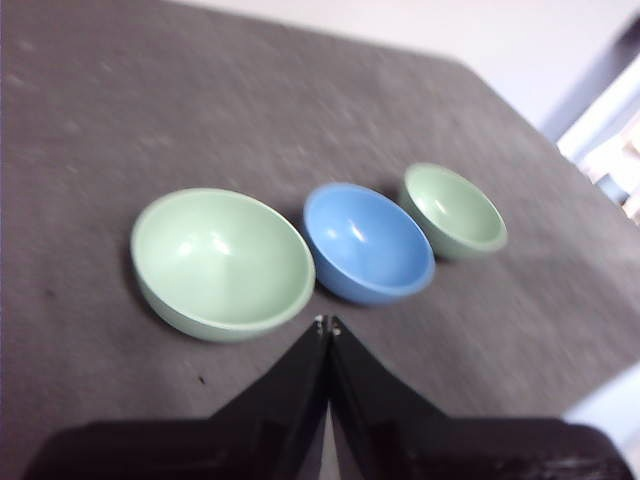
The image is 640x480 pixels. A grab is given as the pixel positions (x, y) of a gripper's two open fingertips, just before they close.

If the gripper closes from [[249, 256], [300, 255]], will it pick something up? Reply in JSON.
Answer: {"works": false, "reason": "blocked"}

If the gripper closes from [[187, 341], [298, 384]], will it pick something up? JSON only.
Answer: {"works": false, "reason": "finger_hits_object"}

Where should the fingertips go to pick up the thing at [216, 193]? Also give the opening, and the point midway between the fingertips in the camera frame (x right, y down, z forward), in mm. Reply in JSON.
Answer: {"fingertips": [[218, 275], [320, 305]], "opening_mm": 89, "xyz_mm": [-47, 42, 377]}

